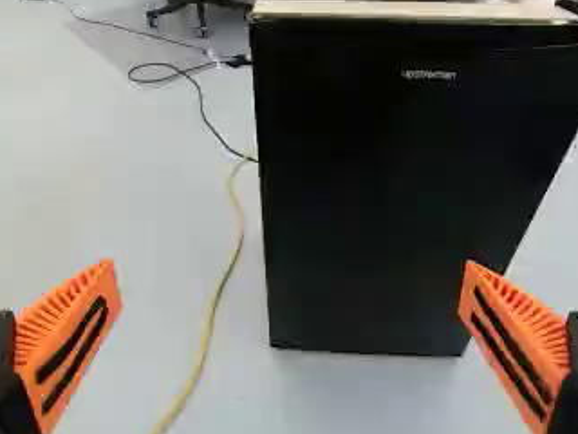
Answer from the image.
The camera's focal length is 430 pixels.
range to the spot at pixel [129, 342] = 107 cm
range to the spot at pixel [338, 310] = 93 cm
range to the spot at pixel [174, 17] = 262 cm
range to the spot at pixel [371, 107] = 58 cm
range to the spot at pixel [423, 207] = 71 cm
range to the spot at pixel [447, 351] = 102 cm
